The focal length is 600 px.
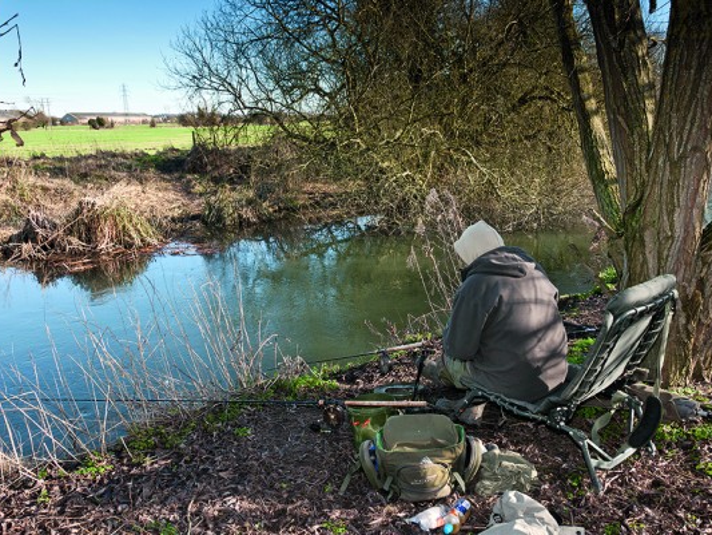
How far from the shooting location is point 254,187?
617 inches

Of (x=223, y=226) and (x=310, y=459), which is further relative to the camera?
(x=223, y=226)

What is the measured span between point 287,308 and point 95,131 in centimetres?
4314

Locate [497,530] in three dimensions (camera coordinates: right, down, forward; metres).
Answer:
(0.58, 1.08, 2.47)

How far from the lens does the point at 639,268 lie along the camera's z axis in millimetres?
3919

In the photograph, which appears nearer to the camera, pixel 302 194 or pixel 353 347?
pixel 353 347

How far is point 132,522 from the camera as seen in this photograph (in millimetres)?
2950

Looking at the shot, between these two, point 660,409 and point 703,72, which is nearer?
point 660,409

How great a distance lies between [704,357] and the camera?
3.90m

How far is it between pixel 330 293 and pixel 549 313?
267 inches

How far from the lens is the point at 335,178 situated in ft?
43.1

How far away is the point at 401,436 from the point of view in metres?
3.22

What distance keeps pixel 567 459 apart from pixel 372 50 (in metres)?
9.47

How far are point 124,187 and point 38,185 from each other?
2.52 m

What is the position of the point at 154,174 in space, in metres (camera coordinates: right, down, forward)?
(-7.16, -3.30, 21.13)

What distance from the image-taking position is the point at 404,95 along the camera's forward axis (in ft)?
38.2

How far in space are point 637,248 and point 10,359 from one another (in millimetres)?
6806

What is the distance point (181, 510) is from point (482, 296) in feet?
6.33

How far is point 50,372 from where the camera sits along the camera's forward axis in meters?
6.56

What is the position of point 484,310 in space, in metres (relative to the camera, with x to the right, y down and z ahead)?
(0.70, 0.24, 3.27)

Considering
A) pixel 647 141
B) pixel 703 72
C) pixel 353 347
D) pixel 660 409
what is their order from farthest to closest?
pixel 353 347 → pixel 647 141 → pixel 703 72 → pixel 660 409

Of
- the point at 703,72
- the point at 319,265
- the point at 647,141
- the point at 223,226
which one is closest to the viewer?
the point at 703,72

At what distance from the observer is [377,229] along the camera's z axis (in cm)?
1471
